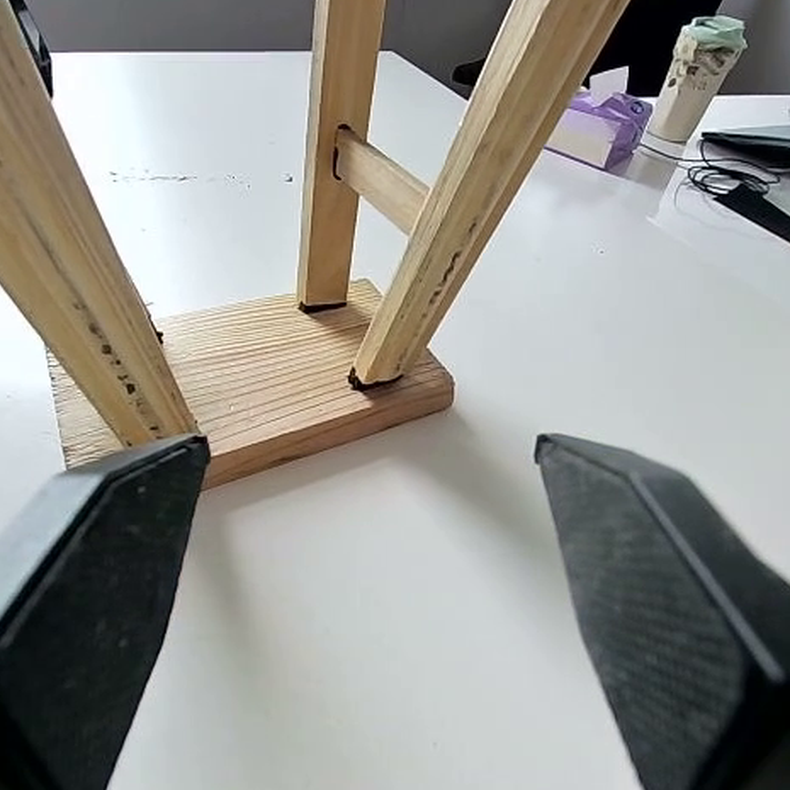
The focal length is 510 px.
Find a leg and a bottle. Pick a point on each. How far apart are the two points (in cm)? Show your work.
Leg: at (558, 24), depth ≈ 16.4 cm
Bottle: at (712, 45), depth ≈ 67.2 cm
Gap across the image ≈ 51.7 cm
Depth gap = 67.2 - 16.4 = 50.8 cm
Distance = √(gap across the image² + depth gap²) = √(51.7² + 50.8²) = 72.5 cm
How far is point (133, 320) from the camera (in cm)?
20.3
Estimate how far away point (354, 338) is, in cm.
34.0
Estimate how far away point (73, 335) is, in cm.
19.4
